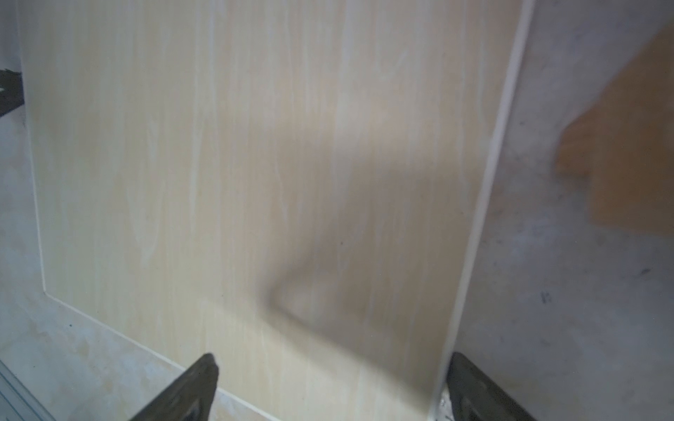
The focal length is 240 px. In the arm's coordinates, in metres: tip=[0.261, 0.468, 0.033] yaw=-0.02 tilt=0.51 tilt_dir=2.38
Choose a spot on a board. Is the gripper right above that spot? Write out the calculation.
Board: pixel (265, 148)
Going straight down, the gripper lands at: (346, 338)
Offset right in the image ≈ -0.039 m
Offset up in the image ≈ 0.080 m
Image right, in the arm's axes = (cos(yaw), sin(yaw)) = (cos(-0.02), sin(-0.02)) = (1.000, -0.020)
Image up, in the arm's axes = (-sin(yaw), cos(yaw)) = (0.020, 1.000)
Move = offset right · image right + offset up · image up = -0.039 · (1.000, -0.020) + 0.080 · (0.020, 1.000) = (-0.037, 0.081) m
Target = tip + move = (0.261, 0.468) + (-0.037, 0.081) = (0.224, 0.549) m
Distance to move = √((-0.037)² + 0.081²) = 0.089 m
Lined up (within 0.02 m)? 0.089 ≥ 0.02, so no
